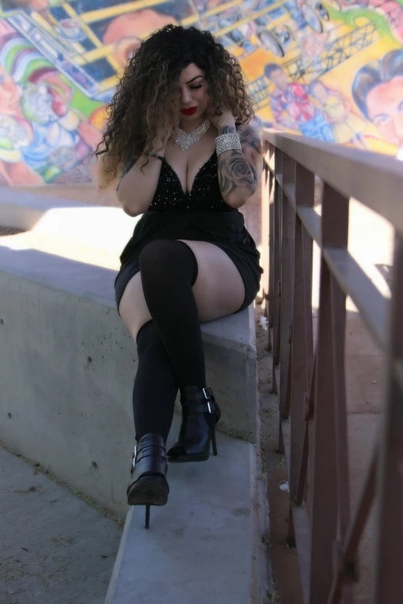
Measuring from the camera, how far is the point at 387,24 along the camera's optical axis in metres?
9.41

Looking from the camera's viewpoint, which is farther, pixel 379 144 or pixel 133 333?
pixel 379 144

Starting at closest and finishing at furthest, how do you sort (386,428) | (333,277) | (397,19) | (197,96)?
1. (386,428)
2. (333,277)
3. (197,96)
4. (397,19)

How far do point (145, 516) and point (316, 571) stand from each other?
0.57 m

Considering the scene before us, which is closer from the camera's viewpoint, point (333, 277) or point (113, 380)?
point (333, 277)

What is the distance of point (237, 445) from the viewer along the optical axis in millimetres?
2057

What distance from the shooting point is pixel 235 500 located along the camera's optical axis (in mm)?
1775

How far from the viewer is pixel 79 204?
489 cm

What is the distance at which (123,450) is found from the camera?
8.86 ft

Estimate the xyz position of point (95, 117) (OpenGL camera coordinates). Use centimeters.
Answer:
(-156, 270, -974)

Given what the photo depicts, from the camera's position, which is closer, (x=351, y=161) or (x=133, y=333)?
(x=351, y=161)

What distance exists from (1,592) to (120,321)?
1.07 m

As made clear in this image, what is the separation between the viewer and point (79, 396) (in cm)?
287

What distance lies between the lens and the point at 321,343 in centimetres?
113

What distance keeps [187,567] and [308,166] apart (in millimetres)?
942

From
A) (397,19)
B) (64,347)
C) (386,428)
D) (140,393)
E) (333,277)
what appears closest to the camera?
(386,428)

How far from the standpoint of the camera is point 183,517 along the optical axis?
1.70 meters

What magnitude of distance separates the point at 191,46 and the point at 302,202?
35.4 inches

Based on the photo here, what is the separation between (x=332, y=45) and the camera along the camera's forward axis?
9.55 meters

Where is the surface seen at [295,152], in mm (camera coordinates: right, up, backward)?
(223, 356, -1578)

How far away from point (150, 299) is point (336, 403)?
875mm

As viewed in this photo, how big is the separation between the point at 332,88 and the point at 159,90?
8.15 meters

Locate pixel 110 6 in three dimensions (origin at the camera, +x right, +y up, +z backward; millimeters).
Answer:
(-1275, 4121, -9266)
